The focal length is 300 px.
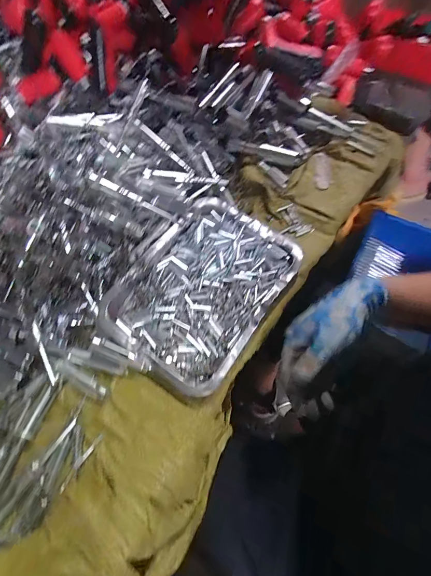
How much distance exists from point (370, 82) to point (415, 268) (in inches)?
22.34

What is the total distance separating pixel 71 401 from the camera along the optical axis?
1.167ft

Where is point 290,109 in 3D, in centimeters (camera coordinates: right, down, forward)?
(13.8, -33.3, 57.7)

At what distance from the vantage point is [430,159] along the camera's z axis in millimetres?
1622

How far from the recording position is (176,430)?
34.5 centimetres

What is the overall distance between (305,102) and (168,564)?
753 mm

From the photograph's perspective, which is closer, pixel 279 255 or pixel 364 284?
pixel 364 284

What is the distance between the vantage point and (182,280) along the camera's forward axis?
419mm

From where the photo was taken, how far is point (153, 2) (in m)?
0.509

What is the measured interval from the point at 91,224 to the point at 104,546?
1.217 feet

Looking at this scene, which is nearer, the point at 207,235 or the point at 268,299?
the point at 268,299

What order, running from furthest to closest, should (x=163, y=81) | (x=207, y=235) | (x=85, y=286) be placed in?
(x=163, y=81)
(x=207, y=235)
(x=85, y=286)

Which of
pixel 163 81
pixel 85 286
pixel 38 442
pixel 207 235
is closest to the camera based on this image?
pixel 38 442

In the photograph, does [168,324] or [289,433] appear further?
[289,433]

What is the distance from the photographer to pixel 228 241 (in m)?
0.446

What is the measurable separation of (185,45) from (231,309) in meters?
0.479

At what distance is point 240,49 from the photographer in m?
0.541

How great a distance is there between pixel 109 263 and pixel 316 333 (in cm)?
28.5

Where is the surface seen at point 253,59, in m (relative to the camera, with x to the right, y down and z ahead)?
(0.067, -0.405, 0.547)

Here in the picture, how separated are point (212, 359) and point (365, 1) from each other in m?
1.027

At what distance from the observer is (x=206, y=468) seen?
40.0cm

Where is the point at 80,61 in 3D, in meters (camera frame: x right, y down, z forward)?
(-0.227, -0.379, 0.497)

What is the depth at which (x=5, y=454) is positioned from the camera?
0.316 metres
